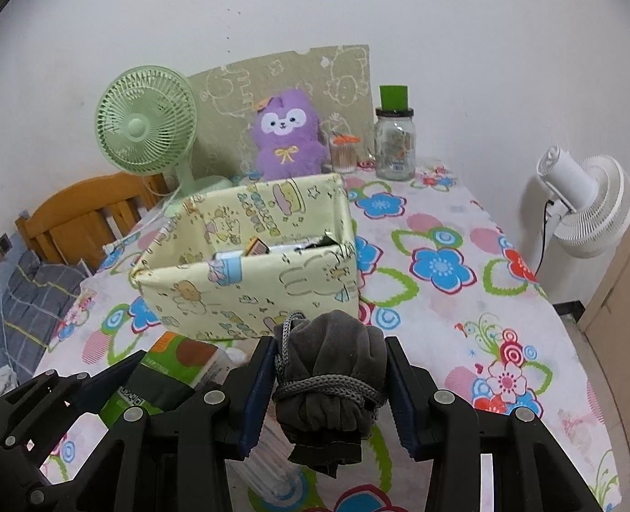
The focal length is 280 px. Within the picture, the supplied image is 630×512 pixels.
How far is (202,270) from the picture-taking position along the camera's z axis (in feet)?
0.658

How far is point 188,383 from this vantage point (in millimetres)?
111

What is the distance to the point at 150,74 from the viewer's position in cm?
33.7

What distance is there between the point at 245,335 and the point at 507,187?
753mm

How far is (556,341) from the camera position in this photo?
0.632 feet

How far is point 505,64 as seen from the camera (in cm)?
43.0

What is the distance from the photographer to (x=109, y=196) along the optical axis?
0.666 m

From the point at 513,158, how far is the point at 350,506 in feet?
2.612

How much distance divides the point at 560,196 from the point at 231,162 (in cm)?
81.1

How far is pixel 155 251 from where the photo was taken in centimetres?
24.7

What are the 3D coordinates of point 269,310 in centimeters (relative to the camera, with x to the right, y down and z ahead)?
(-3.8, 4.5, 22.6)

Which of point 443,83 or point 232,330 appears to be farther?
point 443,83

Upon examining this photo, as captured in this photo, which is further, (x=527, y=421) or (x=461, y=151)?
(x=461, y=151)

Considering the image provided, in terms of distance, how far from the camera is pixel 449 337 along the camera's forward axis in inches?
9.01

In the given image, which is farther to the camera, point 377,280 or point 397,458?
point 377,280

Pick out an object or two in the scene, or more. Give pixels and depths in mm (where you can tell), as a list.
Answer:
- white floor fan (589, 207)
- cord (330, 380)
- floral cloth (467, 289): 272 mm
- box (249, 275): 202 mm

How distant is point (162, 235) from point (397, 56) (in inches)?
22.49

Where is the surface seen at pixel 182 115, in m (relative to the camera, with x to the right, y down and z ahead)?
(-0.230, -0.243, 0.399)
